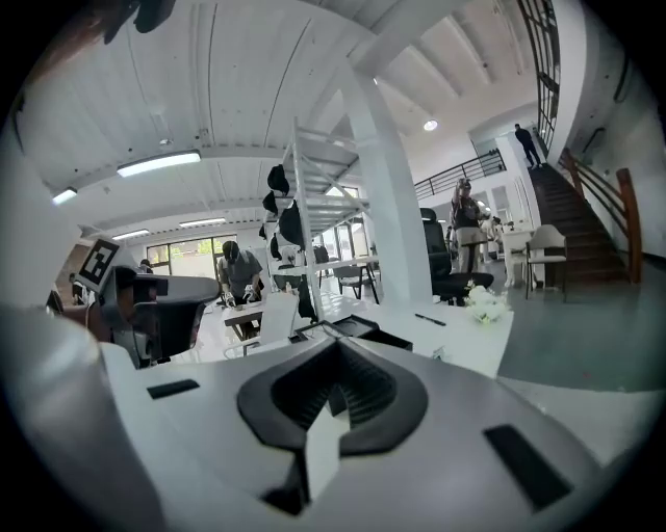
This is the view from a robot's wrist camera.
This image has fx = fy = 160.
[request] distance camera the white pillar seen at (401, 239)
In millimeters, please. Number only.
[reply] 808
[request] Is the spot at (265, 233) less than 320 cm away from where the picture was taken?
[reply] Yes.
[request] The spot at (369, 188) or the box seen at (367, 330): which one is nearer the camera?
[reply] box seen at (367, 330)
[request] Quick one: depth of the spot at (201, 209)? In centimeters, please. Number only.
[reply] 287.2
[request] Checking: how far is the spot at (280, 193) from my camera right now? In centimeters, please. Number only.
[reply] 150.4
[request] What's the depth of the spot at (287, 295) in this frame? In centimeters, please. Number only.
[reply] 85.2
